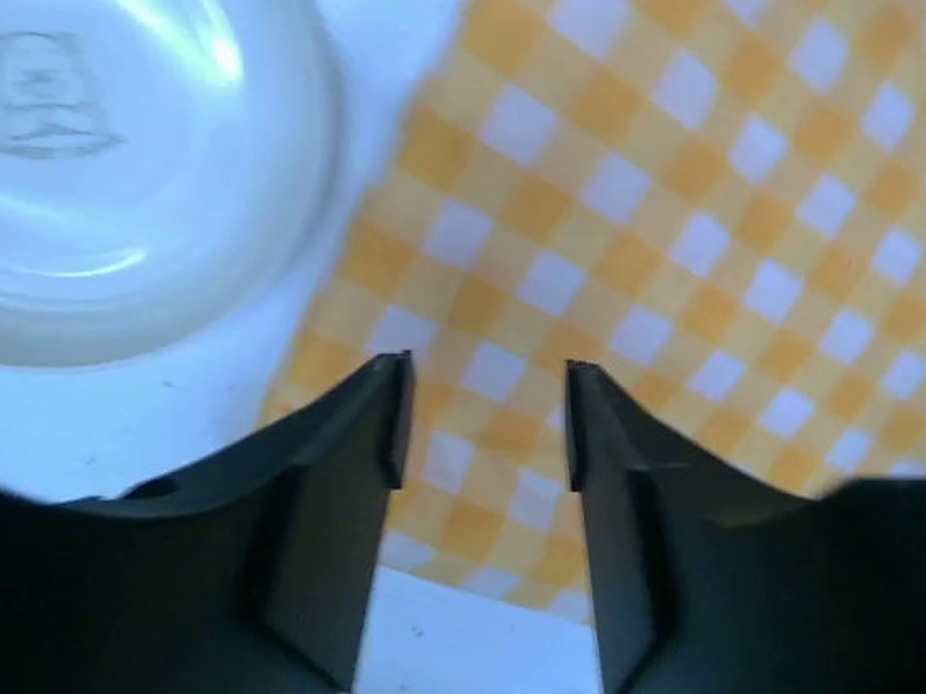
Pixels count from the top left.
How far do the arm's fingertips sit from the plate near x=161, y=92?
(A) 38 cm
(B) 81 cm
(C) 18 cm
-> C
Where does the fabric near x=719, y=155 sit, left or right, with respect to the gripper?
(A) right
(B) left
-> A
